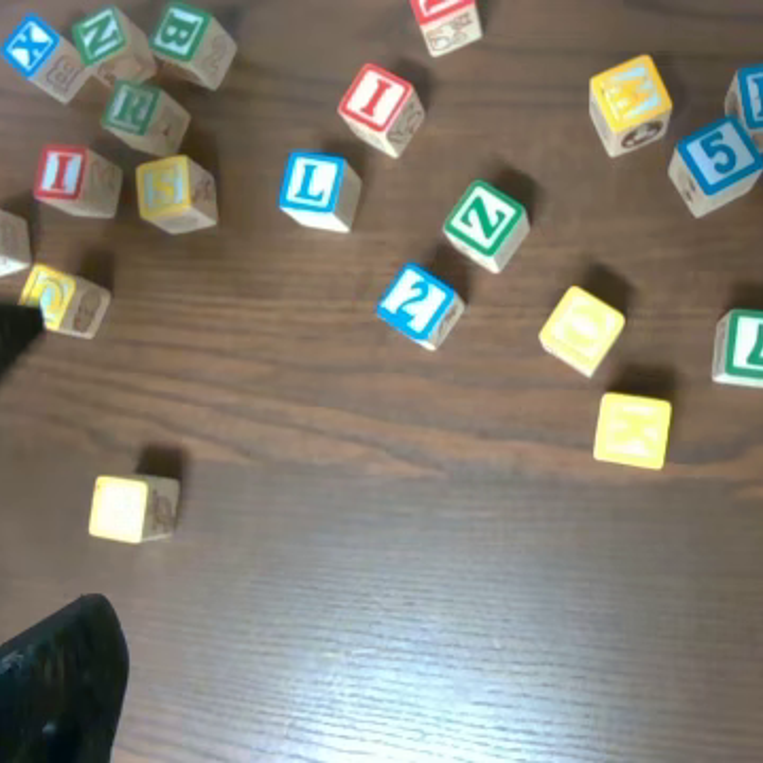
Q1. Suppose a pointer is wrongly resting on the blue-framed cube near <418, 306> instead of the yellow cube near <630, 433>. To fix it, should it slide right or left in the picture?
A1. Right.

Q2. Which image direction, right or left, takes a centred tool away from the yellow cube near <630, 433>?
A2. Left.

